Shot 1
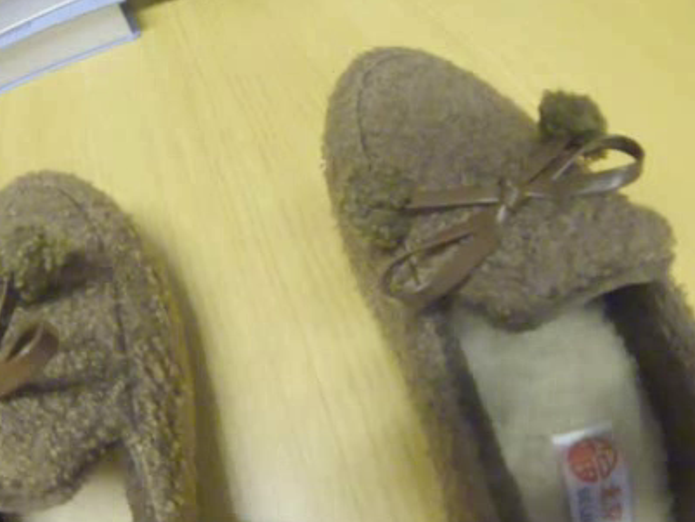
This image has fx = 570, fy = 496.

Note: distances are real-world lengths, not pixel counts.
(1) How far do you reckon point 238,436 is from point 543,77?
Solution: Straight line: 26.1 centimetres.
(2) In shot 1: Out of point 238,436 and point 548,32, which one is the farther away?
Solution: I think point 548,32.
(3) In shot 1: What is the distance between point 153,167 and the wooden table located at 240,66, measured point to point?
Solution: I get 8.7 centimetres.
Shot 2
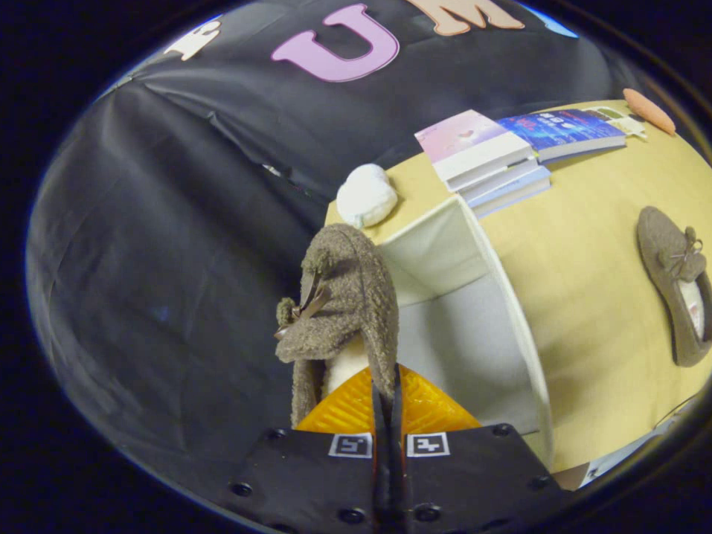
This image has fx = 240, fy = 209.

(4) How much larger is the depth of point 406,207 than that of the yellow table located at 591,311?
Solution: Close to 32.1 centimetres.
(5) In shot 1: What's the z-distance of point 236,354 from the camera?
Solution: Approximately 20.6 centimetres.
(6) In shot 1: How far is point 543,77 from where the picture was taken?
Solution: About 29.0 centimetres.
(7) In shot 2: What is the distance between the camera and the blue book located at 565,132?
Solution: 25.0 centimetres.
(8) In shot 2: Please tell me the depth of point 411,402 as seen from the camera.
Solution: Close to 9.3 centimetres.
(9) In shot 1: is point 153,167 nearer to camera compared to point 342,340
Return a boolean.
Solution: false
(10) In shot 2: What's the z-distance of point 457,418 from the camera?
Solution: Its depth is about 7.4 centimetres.
